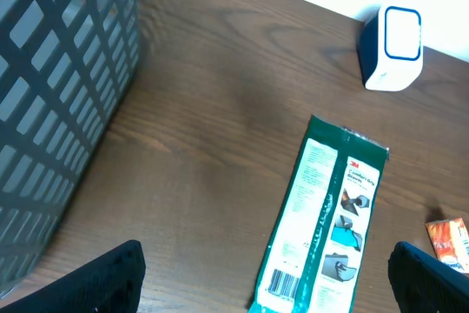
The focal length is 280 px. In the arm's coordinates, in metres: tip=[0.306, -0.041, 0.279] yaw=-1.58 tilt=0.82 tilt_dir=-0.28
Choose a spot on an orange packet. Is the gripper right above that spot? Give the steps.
Orange packet: at (447, 230)
Spot straight below the gripper: (201, 253)
Gap right in the picture ≈ 0.352 m
Gap up in the picture ≈ 0.032 m
Picture right, in the arm's axes = (cos(yaw), sin(yaw)) = (cos(-1.58), sin(-1.58)) = (-0.009, -1.000)
Picture up, in the arm's axes = (-sin(yaw), cos(yaw)) = (1.000, -0.009)
Move = gap right · picture right + gap up · picture up = 0.352 · (-0.009, -1.000) + 0.032 · (1.000, -0.009) = (0.029, -0.352) m
Target = tip + move = (0.306, -0.041) + (0.029, -0.352) = (0.335, -0.393) m
Length of the move = √(0.029² + (-0.352)²) = 0.353 m
Lined up (within 0.02 m)? 0.353 ≥ 0.02, so no
